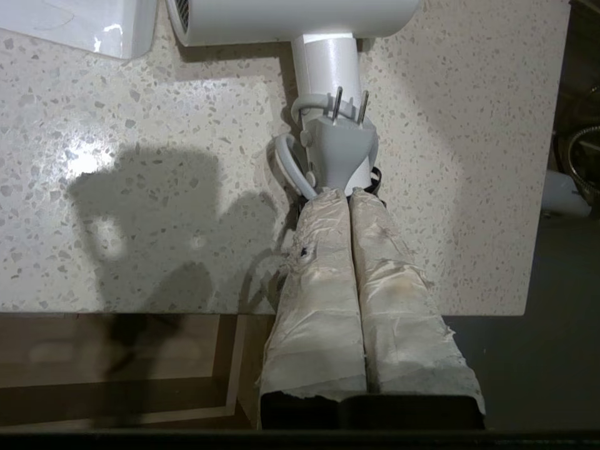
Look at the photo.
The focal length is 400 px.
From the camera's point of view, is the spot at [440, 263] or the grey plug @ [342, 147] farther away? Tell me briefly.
The spot at [440, 263], it's more distant.
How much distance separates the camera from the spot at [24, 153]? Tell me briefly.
About 18.4 centimeters.
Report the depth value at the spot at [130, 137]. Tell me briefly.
Approximately 20.2 centimeters.
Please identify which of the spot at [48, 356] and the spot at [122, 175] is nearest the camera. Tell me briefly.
Should be the spot at [122, 175].
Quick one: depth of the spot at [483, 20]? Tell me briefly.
About 29.4 centimeters from the camera.
